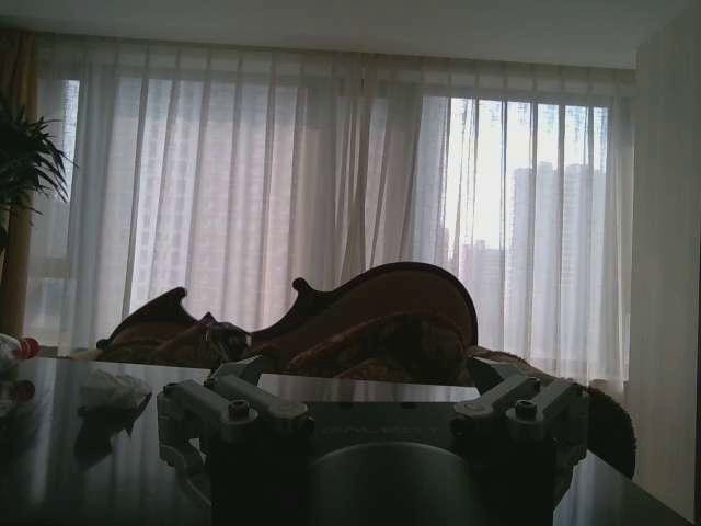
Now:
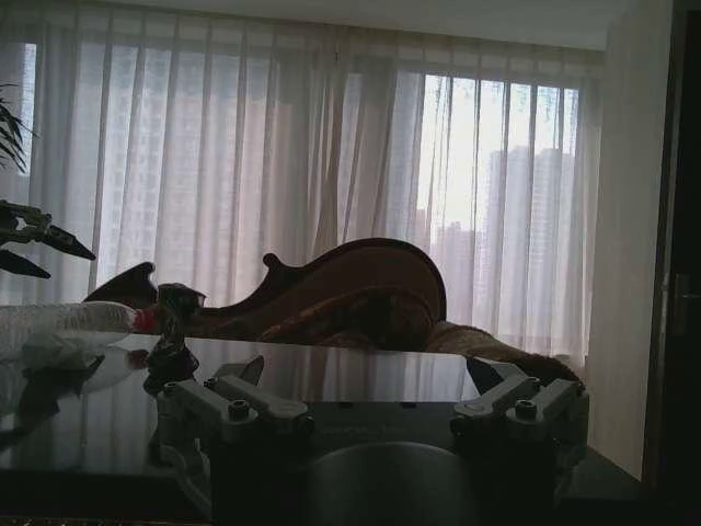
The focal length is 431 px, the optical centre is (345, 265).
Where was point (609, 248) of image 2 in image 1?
[647, 270]
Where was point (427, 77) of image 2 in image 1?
[453, 100]
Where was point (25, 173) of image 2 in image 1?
[66, 201]
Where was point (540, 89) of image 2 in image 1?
[568, 109]
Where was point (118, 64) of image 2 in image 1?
[154, 96]
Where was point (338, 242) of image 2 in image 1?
[366, 266]
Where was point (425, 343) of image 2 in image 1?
[458, 369]
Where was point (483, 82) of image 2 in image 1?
[509, 104]
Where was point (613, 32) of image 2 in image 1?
[644, 51]
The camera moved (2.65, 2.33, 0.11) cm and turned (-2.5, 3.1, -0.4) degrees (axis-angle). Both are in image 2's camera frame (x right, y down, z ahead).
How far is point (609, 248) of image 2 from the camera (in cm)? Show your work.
Same point in image 1: (647, 270)
Lens distortion: small
With the camera's turn undone = (647, 270) rotated by (2.5, -3.1, 0.4) degrees = (614, 253)
Shift in x = 614 - 609 = 5 px, too small to triangulate
Depth ≈ 201.0 cm
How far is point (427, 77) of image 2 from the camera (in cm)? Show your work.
Same point in image 1: (453, 100)
Lens distortion: small
With the camera's turn undone = (453, 100) rotated by (2.5, -3.1, 0.4) degrees = (431, 81)
Shift in x = 431 - 427 = 4 px, too small to triangulate
Depth ≈ 259.8 cm
